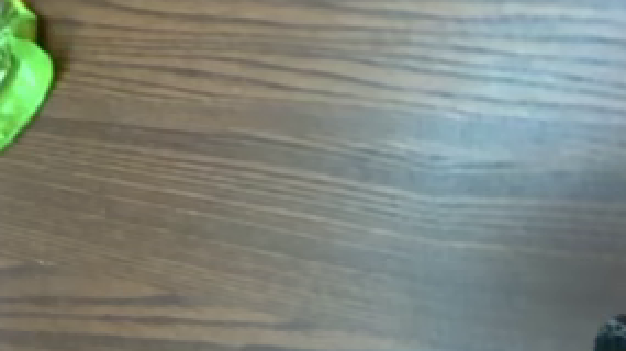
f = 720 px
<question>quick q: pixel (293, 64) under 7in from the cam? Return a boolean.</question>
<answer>False</answer>
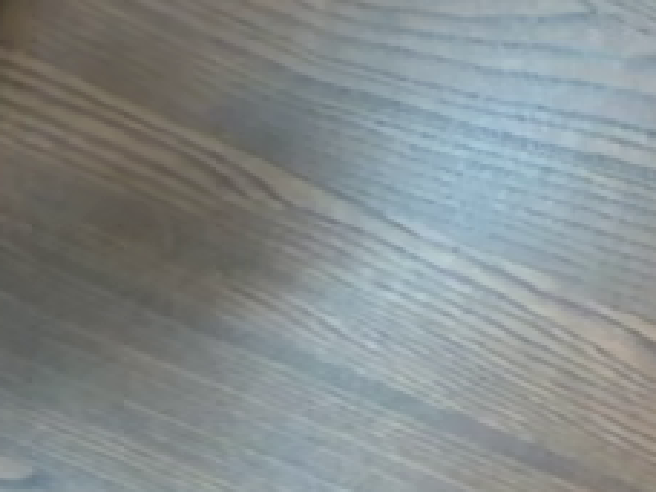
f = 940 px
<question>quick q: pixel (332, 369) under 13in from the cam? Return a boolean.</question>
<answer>False</answer>
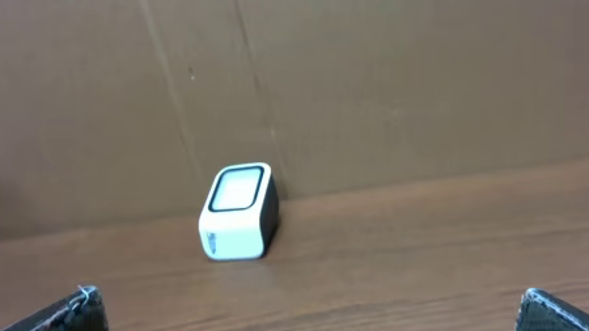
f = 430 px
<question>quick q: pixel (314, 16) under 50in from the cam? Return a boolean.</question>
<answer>True</answer>
